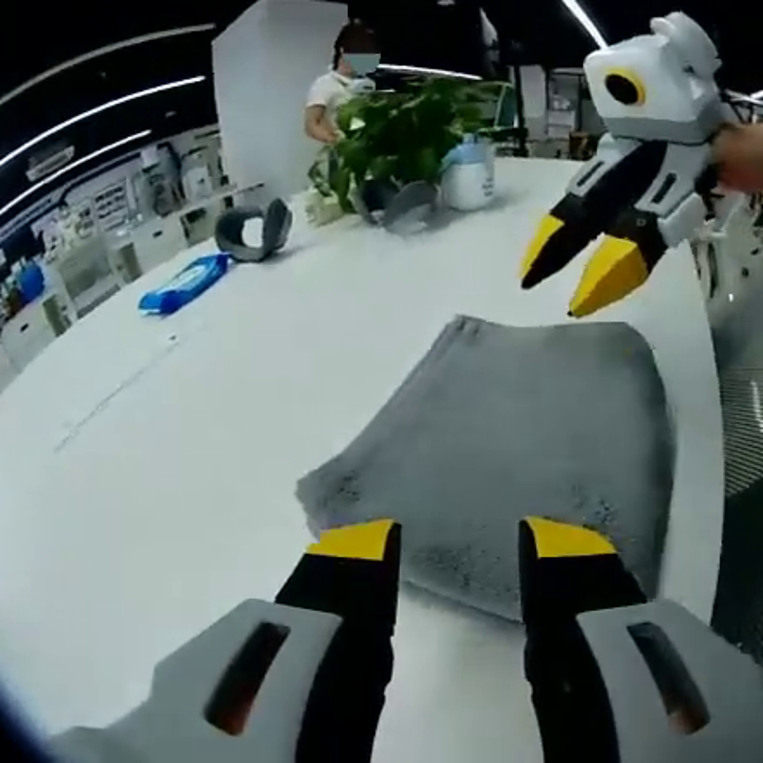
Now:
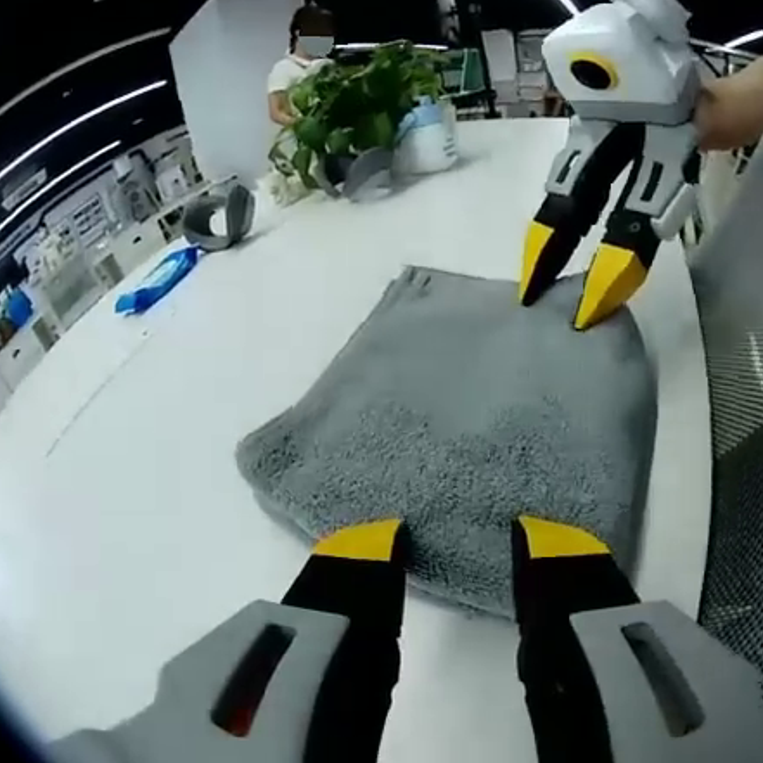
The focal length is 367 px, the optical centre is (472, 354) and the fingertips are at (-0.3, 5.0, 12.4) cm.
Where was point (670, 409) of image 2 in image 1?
[689, 450]
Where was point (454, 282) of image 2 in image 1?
[500, 332]
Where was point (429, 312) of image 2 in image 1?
[479, 358]
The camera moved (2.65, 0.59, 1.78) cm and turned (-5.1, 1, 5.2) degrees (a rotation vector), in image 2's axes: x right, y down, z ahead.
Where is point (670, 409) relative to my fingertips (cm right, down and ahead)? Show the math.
Match in image 1: (689, 450)
Lens distortion: too large to triangulate
Estimated depth ≈ 18.3 cm
Right of the camera ≈ 11.1 cm
Down from the camera ≈ 3.1 cm
From the fingertips = (right, down, depth) − fingertips = (11.1, 3.1, 18.3) − (-0.3, 5.0, 12.4) = (11.4, -1.9, 5.9) cm
Between the fingers? no
